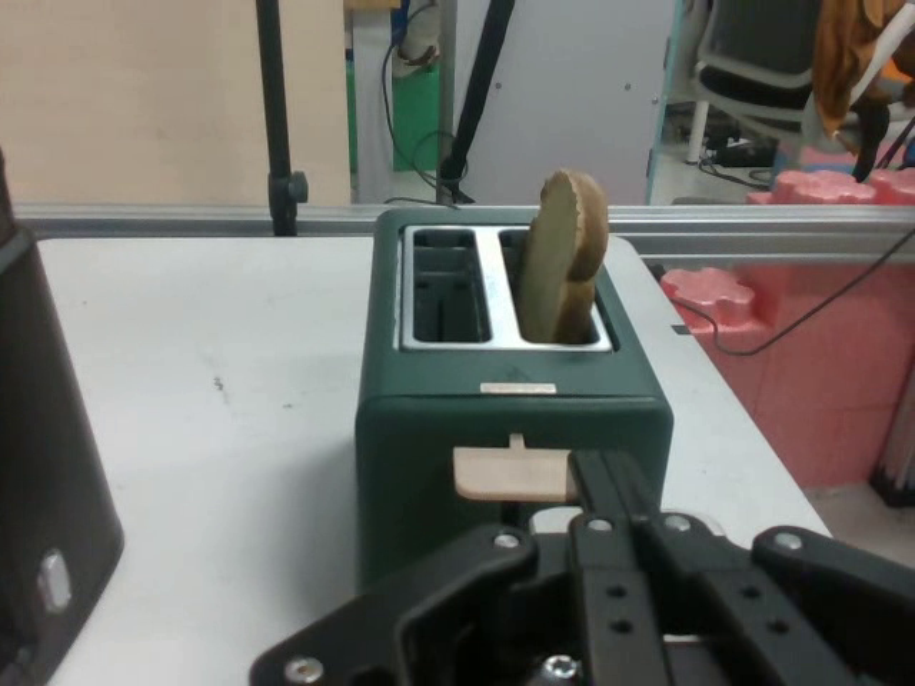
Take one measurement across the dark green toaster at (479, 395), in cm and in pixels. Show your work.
True span ≈ 12.3 cm
Endpoints: (358, 398), (663, 392)
Apparent span = sqrt((663 - 358)^2 + (398 - 392)^2) = 305 px
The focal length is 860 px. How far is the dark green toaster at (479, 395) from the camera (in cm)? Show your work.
Depth = focal length * true span / apparent span = 860 * 12.3 / 305 = 34.7 cm
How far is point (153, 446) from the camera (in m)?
0.57
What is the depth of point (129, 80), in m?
1.05
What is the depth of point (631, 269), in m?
0.84
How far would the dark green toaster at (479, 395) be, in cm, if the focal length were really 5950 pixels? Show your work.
Depth = focal length * true span / apparent span = 5950 * 12.3 / 305 = 240.0 cm
